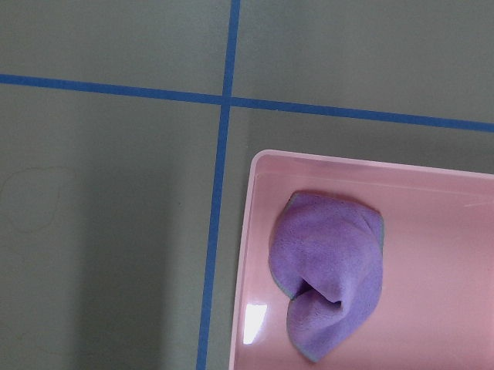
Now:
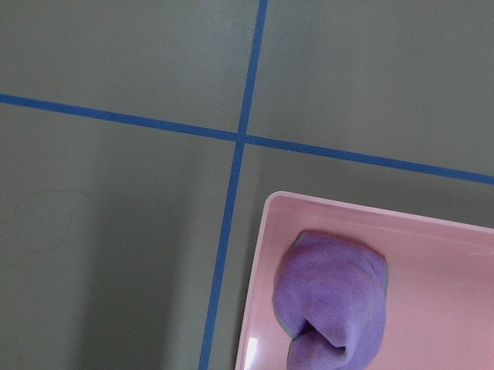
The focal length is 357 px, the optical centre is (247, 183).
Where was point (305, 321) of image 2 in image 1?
[302, 281]
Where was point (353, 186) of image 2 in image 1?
[344, 142]
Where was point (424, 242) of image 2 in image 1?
[420, 195]
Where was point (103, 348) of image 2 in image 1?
[103, 320]
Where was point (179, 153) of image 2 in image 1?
[163, 120]
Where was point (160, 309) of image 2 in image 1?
[157, 279]
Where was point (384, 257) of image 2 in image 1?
[378, 212]
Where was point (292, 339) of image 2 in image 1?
[291, 299]
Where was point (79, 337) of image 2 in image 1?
[78, 311]
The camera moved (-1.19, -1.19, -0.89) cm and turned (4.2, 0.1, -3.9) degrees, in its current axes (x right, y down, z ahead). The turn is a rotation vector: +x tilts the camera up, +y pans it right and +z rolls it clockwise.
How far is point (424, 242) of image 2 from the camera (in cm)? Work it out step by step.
Same point in image 1: (420, 195)
Lens distortion: small
Without the rotation = (420, 195) rotated by (-4.2, -0.1, 3.9) degrees = (418, 233)
Parallax in y = 233 - 242 = -9 px, too small to triangulate
Depth by eye: about 40.4 cm
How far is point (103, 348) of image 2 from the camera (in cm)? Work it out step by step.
Same point in image 1: (103, 320)
Lens distortion: small
Without the rotation = (103, 320) rotated by (-4.2, -0.1, 3.9) degrees = (88, 340)
Parallax in x = 88 - 103 = -15 px
Pixels from centre = 88 - 247 = -159 px
Depth = (focal length * move right - pixels from centre * move ahead) / parallax = (357 * (-1.19) - (-159) * (-0.89)) / (-15) = (-424.83 - 141.51) / (-15) = -566.34 / (-15) = 37.8 cm
